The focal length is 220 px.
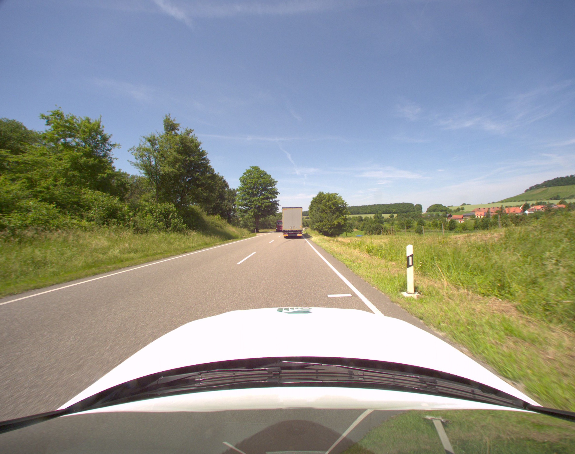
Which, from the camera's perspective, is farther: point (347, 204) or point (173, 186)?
point (347, 204)

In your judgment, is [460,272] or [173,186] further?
[173,186]

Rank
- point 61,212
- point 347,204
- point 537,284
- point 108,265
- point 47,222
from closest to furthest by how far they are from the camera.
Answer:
point 537,284 → point 108,265 → point 47,222 → point 61,212 → point 347,204

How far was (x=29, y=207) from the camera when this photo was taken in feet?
37.0

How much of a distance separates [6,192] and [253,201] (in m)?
49.0

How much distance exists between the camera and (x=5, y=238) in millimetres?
8426

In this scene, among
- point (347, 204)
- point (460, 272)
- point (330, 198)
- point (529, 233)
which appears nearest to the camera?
point (460, 272)

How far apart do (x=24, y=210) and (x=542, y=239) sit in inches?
819

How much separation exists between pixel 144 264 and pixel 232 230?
2862 centimetres

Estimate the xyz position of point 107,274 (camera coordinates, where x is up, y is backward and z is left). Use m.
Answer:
(-1.62, -7.24, 6.19)

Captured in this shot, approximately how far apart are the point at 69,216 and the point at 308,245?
55.1ft

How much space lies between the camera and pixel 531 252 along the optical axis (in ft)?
17.8

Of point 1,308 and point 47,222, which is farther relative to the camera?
point 47,222

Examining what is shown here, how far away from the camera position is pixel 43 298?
4.73 metres

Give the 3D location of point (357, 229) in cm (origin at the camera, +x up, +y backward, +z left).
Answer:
(-25, -1324, -407)

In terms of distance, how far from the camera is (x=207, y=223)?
3467 centimetres

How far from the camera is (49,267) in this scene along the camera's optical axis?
8335 mm

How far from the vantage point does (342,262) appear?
350 inches

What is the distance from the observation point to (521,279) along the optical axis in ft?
14.9

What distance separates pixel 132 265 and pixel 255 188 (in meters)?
53.6

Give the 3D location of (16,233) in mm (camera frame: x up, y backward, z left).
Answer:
(-328, -8921, 11405)

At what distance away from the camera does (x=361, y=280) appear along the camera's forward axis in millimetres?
5828

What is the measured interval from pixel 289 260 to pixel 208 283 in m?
4.30
